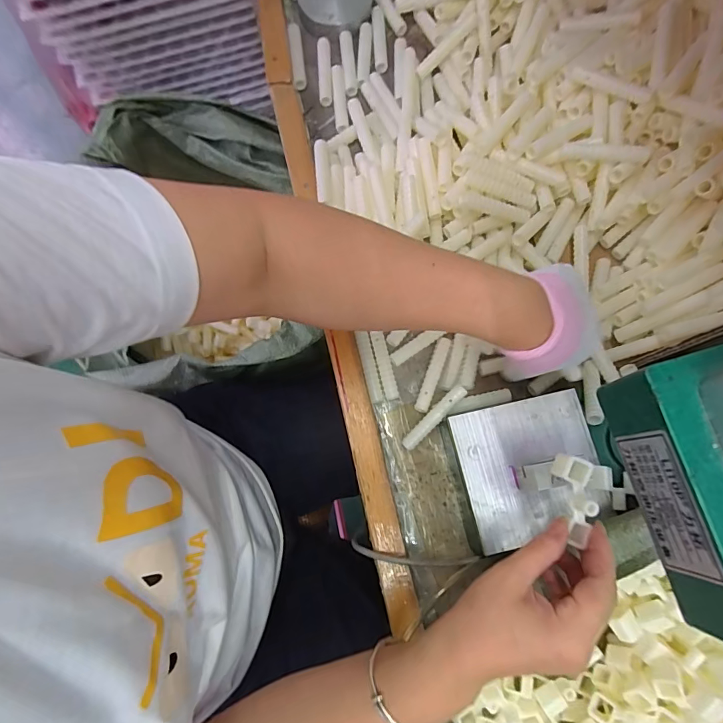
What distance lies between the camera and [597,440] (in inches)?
14.79

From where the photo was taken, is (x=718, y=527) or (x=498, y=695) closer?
(x=718, y=527)

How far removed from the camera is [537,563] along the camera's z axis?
268 mm

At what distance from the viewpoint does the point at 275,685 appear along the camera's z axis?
322 mm

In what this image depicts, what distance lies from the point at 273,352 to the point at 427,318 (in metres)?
0.262

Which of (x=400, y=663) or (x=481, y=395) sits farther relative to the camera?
(x=481, y=395)

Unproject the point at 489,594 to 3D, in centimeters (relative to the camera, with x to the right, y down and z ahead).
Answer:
(8.3, 15.1, 26.0)

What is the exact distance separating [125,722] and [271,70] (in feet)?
1.918

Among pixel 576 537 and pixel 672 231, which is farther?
pixel 672 231

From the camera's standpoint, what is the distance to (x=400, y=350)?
438 mm

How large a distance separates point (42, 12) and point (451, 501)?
0.751m

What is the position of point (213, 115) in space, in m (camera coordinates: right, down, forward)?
(-0.225, -0.375, 0.700)

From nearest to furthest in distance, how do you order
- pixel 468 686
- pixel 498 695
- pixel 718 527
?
pixel 718 527 < pixel 468 686 < pixel 498 695

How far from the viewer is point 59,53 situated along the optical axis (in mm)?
619

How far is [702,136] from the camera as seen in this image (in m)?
0.391

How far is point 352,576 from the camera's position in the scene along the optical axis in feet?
1.796

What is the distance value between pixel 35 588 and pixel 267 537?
0.822 feet

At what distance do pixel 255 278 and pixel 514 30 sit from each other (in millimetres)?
457

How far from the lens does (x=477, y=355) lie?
0.433 m

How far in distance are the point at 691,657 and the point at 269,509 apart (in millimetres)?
386

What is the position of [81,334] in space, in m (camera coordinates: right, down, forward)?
(-0.136, -0.011, 0.216)

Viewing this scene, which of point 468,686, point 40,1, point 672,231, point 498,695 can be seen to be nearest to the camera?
point 468,686

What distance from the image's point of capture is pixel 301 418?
0.506 m
